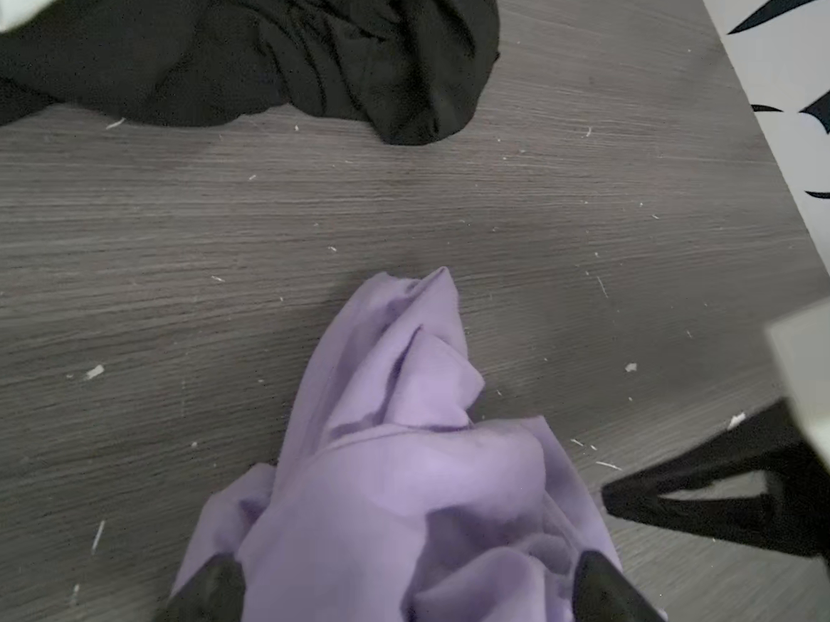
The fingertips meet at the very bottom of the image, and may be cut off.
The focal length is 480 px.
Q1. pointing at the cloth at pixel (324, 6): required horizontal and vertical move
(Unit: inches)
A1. 1.5 inches left; 4.3 inches up.

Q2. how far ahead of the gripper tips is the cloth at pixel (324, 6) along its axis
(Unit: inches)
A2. ~9.6 inches.

